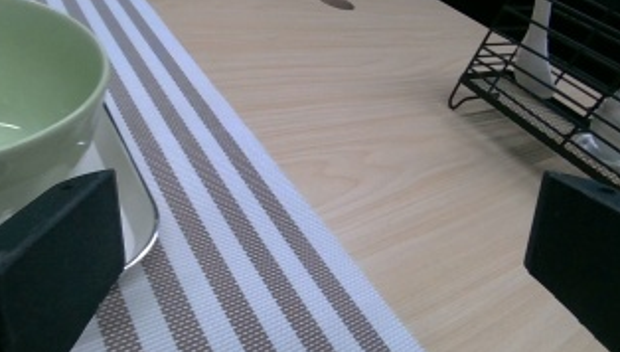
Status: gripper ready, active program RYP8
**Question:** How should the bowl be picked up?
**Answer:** Gently, by its rim

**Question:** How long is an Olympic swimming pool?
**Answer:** 50 metres

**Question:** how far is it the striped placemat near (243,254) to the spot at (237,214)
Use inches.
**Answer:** 1.0 in

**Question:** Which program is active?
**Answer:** RYP8

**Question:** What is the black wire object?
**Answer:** It is a wire rack, like a dish rack.

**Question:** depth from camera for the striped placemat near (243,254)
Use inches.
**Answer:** 7.8 in

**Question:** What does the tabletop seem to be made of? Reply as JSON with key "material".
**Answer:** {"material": "wood or wood laminate"}

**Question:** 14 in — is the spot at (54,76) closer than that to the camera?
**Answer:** yep

